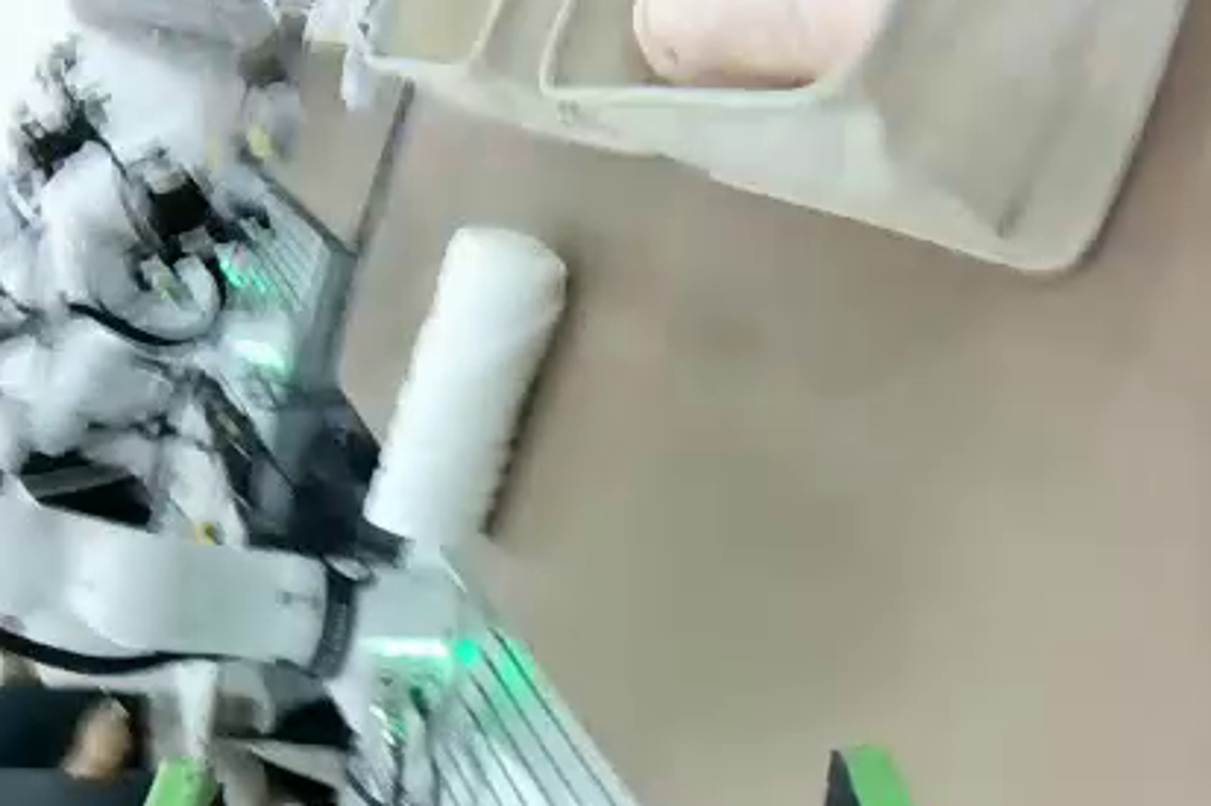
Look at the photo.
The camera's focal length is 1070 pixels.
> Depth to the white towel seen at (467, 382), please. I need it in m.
That's 0.685 metres.
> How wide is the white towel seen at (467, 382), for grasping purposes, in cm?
About 7.8 centimetres.
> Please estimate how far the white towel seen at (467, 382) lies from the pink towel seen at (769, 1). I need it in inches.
approx 13.0 inches
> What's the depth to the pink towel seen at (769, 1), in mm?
Looks like 422 millimetres.
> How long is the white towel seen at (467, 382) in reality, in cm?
About 21.9 centimetres.
